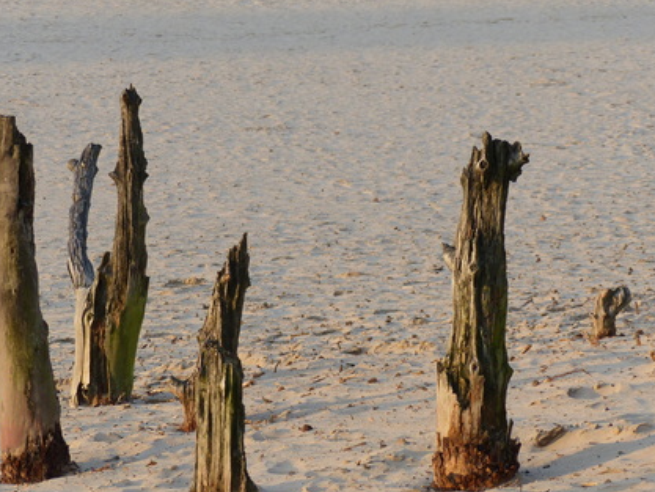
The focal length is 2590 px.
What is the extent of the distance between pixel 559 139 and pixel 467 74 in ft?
26.2

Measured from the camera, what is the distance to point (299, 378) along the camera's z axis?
16149mm

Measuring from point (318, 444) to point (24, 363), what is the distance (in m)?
1.62

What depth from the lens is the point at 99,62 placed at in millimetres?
41236

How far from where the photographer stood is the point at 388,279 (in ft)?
68.1

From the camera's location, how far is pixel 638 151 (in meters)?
29.9

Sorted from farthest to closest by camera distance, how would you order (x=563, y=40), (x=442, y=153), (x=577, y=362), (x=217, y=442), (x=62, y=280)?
1. (x=563, y=40)
2. (x=442, y=153)
3. (x=62, y=280)
4. (x=577, y=362)
5. (x=217, y=442)

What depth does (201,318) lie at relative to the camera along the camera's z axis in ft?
63.0

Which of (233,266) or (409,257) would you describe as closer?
(233,266)

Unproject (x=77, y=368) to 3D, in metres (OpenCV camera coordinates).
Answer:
(-1.52, 0.74, 15.68)

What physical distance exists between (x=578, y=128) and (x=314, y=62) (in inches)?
368

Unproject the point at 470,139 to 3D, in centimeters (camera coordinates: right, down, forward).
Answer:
(173, -130, 3143)

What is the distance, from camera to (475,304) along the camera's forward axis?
38.1ft

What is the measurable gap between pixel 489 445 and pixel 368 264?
10160 millimetres

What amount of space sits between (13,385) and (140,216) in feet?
10.5

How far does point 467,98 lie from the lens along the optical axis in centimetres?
3624

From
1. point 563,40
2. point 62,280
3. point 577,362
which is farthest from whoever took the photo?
point 563,40

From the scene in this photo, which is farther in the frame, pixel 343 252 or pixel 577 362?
pixel 343 252

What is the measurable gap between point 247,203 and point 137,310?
10.4 metres

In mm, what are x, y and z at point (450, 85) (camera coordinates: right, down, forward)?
(1788, -2339, 37831)

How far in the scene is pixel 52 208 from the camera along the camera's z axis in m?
26.1

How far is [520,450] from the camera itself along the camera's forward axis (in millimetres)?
12455

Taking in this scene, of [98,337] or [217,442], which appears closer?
[217,442]
